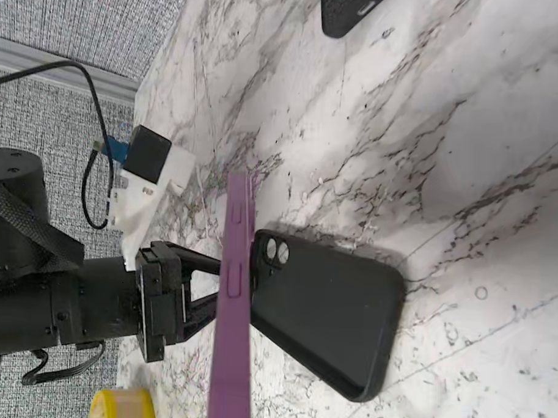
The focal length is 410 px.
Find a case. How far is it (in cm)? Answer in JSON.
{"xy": [326, 310], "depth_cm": 25.8}
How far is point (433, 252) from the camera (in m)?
0.202
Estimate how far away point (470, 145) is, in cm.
18.9
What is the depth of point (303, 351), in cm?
27.5
